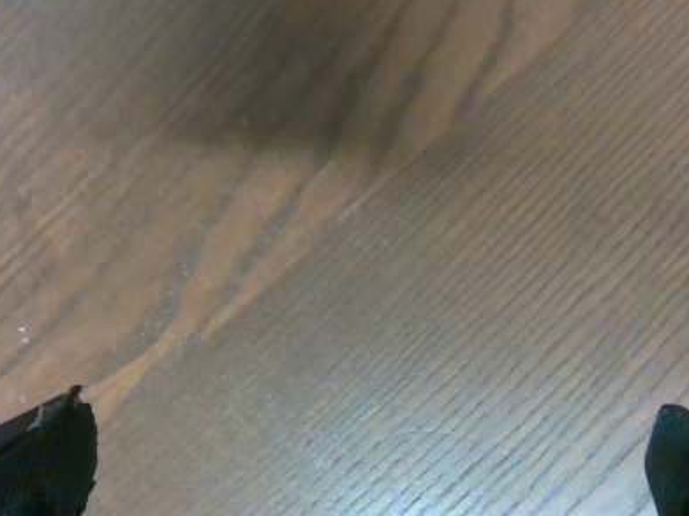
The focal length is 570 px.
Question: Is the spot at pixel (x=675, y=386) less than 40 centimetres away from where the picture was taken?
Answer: yes

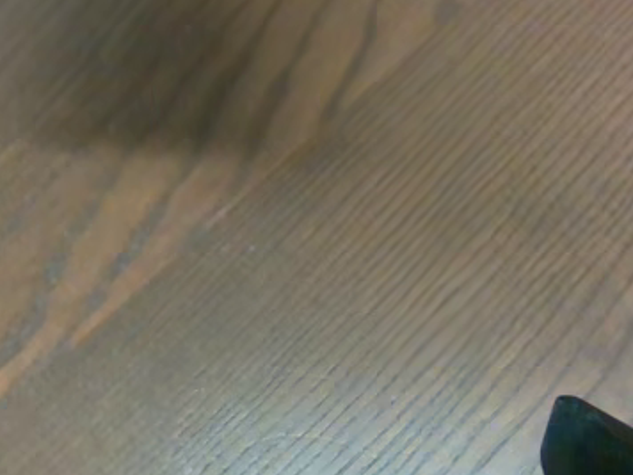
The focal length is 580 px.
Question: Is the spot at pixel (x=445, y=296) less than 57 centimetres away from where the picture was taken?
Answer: yes

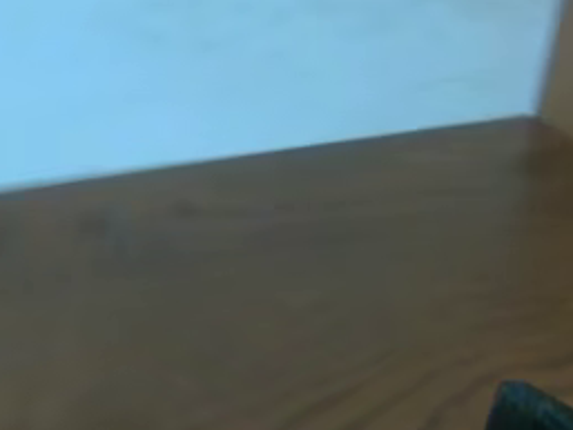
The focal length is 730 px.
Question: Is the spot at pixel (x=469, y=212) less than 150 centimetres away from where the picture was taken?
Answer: yes

